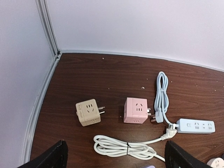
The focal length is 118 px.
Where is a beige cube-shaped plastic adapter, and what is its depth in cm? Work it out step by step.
Pixel: (88, 112)
Edge pixels: (77, 115), (98, 109)
Span in pixels = √((98 - 77)² + (115 - 109)²) = 22 px
Actual span ≈ 5.7 cm
Distance = focal length × actual span / span in pixels = 118 × 5.7 / 22 = 30.6 cm
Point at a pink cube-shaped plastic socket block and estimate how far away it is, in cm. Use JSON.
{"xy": [136, 110], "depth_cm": 31.2}
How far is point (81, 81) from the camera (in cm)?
42.4
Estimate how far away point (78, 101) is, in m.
0.379
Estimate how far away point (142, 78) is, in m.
0.454
